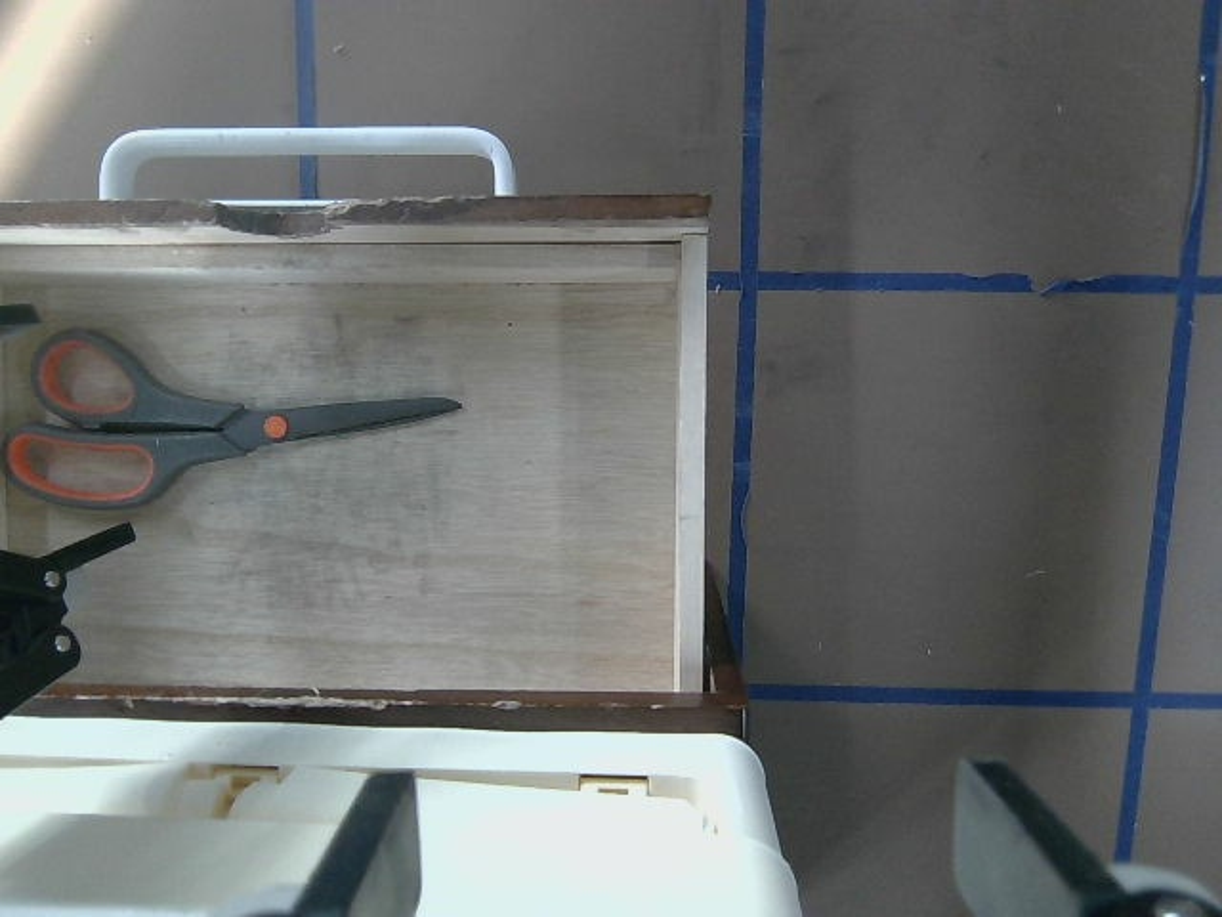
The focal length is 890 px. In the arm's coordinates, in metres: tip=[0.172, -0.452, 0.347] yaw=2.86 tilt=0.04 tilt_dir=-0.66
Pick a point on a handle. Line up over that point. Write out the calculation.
Handle: at (86, 469)
Where the gripper would land: (665, 551)
Offset right in the picture ≈ -0.251 m
Offset up in the picture ≈ 0.040 m
Picture right, in the arm's axes = (cos(yaw), sin(yaw)) = (cos(2.86), sin(2.86)) = (-0.961, 0.278)
Picture up, in the arm's axes = (-sin(yaw), cos(yaw)) = (-0.278, -0.961)
Move = offset right × picture right + offset up × picture up = -0.251 × (-0.961, 0.278) + 0.040 × (-0.278, -0.961) = (0.230, -0.108) m
Target = tip + move = (0.172, -0.452) + (0.230, -0.108) = (0.402, -0.560) m
Length of the move = √(0.230² + (-0.108)²) = 0.254 m
Lined up to begin with (within 0.02 m)? 0.254 ≥ 0.02, so no
